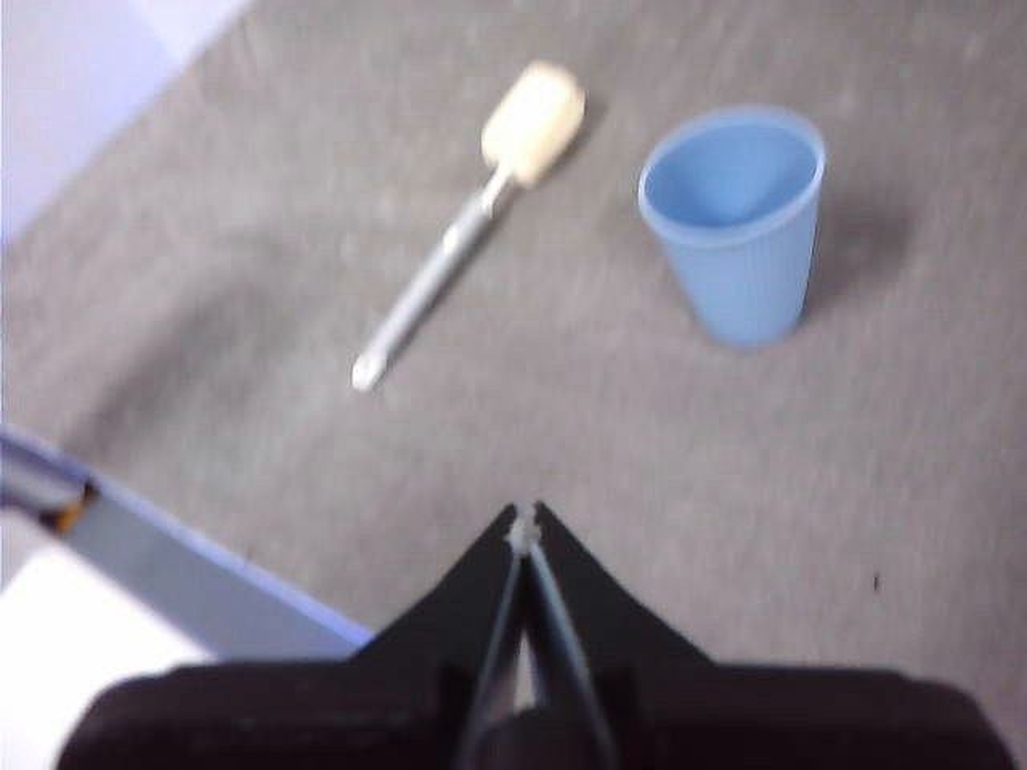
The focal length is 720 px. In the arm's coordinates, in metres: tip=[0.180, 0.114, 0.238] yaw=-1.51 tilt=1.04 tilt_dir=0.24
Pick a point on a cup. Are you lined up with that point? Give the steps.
Cup: at (729, 188)
Where the gripper would land if lowered straight down: (681, 752)
Error right in the image ~ 0.067 m
Error up in the image ~ 0.246 m
Image right, in the arm's axes = (cos(yaw), sin(yaw)) = (cos(-1.51), sin(-1.51)) = (0.061, -0.998)
Image up, in the arm's axes = (-sin(yaw), cos(yaw)) = (0.998, 0.061)
Move = error right * image right + error up * image up = 0.067 * (0.061, -0.998) + 0.246 * (0.998, 0.061) = (0.250, -0.052) m
Goal = tip + move = (0.180, 0.114) + (0.250, -0.052) = (0.430, 0.062) m
Length of the move = sqrt(0.250**2 + (-0.052)**2) = 0.255 m
Lined up (within 0.02 m)? 0.255 >= 0.02, so no
